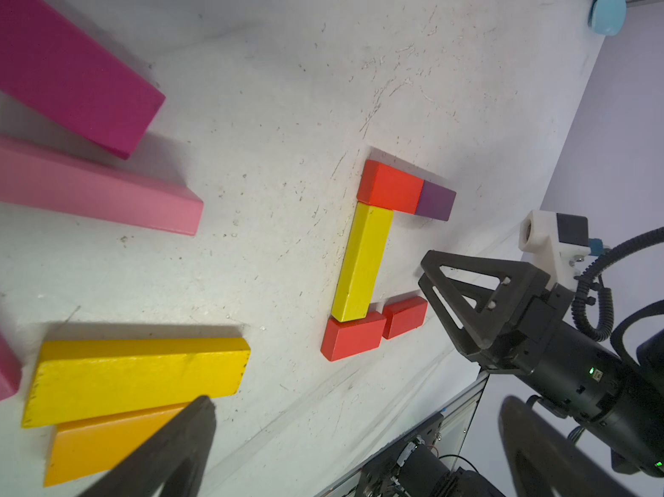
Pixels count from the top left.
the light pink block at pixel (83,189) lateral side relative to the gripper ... left
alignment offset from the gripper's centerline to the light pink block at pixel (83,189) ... 9.1 centimeters left, then 6.2 centimeters up
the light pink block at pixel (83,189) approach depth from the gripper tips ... 3.1 centimeters
